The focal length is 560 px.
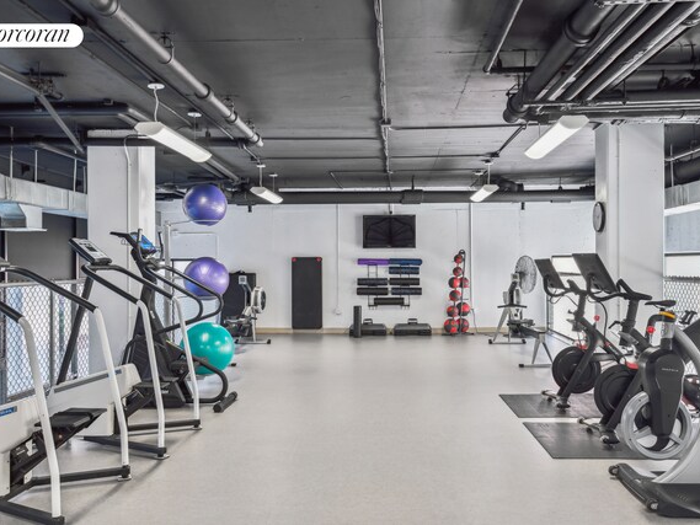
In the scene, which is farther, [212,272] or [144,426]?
[212,272]

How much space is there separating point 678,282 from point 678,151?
340cm

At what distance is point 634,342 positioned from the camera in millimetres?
4414

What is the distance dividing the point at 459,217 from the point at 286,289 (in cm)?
426

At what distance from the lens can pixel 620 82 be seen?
5.05 metres

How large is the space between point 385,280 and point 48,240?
22.6ft

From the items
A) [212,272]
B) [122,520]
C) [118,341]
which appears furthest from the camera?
[212,272]

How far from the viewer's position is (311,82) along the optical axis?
5.49 m

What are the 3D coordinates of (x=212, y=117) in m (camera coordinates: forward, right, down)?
(6.68, -1.65, -1.74)

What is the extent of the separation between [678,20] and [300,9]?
7.84ft

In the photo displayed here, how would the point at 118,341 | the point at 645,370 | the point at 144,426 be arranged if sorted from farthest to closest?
the point at 118,341
the point at 144,426
the point at 645,370

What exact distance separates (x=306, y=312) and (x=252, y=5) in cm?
927

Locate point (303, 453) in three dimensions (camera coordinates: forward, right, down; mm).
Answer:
(4347, -364, 1483)

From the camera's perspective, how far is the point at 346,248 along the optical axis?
12726mm

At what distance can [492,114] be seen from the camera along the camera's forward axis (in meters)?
6.71

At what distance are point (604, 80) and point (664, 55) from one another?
0.91 metres

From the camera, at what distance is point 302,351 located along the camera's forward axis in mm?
9889

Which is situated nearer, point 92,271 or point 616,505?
point 616,505

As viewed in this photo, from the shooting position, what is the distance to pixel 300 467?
4.03 metres

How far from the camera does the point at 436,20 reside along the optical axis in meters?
4.05

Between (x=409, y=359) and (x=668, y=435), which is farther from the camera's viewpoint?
(x=409, y=359)

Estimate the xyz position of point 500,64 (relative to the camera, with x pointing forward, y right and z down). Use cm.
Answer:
(501, 134, -177)

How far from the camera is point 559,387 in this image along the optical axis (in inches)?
251
